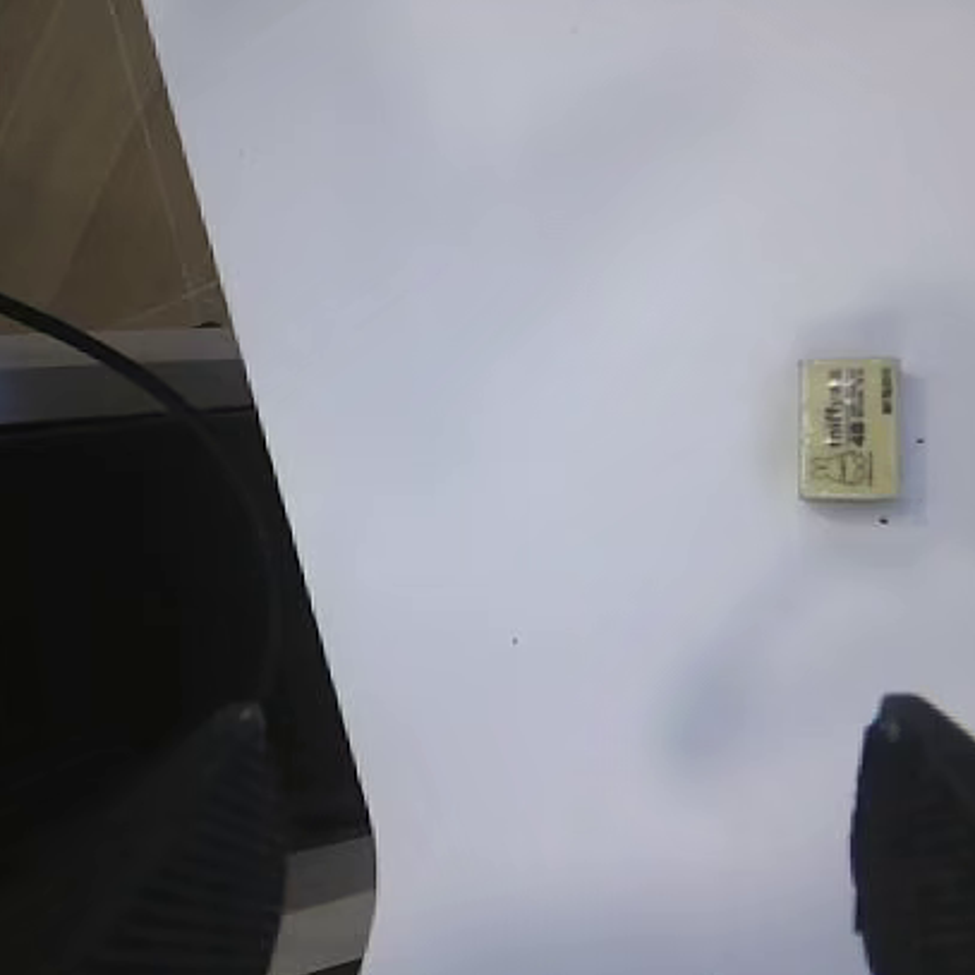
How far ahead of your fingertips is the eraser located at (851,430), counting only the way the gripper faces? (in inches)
5.6
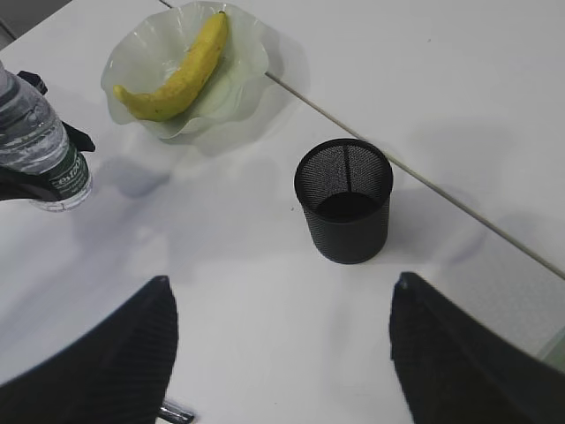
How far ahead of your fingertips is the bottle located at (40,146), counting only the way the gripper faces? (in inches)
9.5
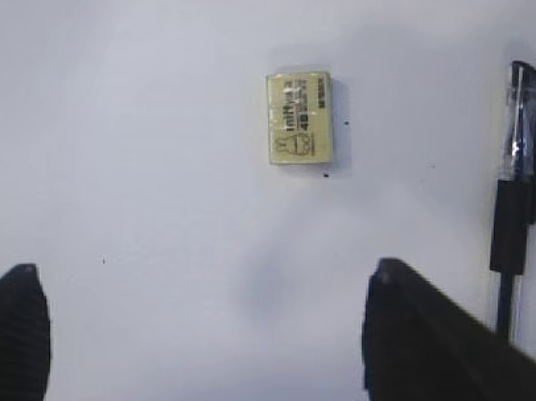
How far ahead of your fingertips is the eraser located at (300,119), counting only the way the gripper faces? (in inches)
4.2
